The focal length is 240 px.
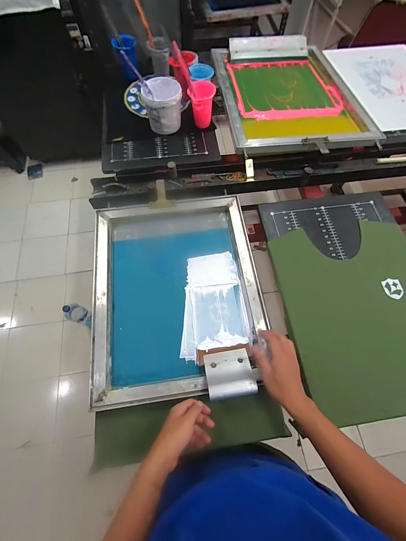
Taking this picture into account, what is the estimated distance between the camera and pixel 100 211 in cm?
70.7

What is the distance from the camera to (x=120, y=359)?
0.574m

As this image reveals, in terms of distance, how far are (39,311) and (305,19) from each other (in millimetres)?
2674

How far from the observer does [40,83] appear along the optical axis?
1.339 m

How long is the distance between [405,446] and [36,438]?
5.863ft

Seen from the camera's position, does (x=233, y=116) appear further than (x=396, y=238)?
Yes

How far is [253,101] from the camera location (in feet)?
2.910

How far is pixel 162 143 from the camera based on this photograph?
0.832 metres

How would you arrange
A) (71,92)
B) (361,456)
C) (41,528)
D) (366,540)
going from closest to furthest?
(366,540)
(361,456)
(41,528)
(71,92)

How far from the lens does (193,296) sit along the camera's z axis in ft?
2.071

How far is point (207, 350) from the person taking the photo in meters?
0.571

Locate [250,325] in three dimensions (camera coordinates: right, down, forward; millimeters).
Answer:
(118, 136, 598)

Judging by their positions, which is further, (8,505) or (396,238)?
(8,505)

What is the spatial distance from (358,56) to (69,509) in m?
2.439

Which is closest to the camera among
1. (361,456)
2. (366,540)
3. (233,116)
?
(366,540)

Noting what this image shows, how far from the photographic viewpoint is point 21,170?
1747mm

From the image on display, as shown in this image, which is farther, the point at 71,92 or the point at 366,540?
the point at 71,92

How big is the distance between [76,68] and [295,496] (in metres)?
1.849

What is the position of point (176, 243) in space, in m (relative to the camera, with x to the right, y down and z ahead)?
(-0.074, -0.076, 0.689)

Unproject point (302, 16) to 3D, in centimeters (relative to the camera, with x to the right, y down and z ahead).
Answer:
(71.9, -183.6, 176.3)

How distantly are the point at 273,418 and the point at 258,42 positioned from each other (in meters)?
1.311

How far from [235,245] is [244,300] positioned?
155 millimetres

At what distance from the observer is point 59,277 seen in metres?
1.462
